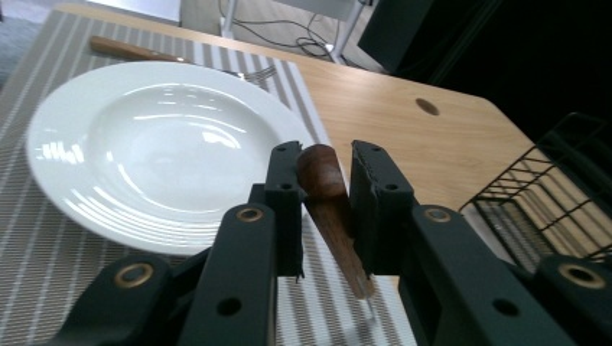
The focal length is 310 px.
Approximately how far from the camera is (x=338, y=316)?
228 mm

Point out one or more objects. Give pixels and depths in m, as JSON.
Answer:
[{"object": "knife", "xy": [328, 195], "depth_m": 0.090}, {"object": "white plate", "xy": [159, 142], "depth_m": 0.268}, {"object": "fork", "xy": [143, 51], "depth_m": 0.346}]

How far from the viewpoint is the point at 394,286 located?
0.26 metres

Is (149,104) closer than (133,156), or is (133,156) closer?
(133,156)

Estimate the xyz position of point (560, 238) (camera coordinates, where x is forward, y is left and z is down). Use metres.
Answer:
(0.403, -0.330, 0.085)

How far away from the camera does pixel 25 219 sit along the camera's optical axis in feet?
0.64

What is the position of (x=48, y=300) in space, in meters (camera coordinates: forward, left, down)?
(0.173, 0.143, 0.071)

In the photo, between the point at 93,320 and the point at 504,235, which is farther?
the point at 504,235

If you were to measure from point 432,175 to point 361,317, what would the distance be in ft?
0.79

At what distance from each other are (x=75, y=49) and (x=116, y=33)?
61mm

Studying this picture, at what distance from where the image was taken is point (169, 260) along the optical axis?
21.2cm

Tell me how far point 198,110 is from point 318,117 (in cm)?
15.5

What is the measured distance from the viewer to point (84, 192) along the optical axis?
0.623ft

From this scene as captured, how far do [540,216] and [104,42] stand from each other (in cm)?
57.1

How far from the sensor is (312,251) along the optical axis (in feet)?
0.85

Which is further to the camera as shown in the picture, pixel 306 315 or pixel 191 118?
pixel 191 118

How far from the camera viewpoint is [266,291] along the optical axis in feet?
0.17

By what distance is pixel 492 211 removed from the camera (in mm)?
373
